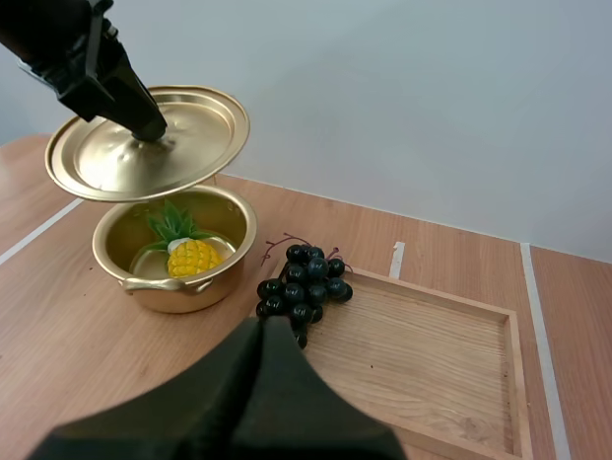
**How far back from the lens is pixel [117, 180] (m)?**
0.299 m

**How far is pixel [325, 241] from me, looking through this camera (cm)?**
50.5 cm

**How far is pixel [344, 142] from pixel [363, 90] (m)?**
0.076 m

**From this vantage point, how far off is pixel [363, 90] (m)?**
0.458 m

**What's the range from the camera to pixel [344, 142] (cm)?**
51.2 cm

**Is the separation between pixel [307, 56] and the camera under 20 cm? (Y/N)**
N

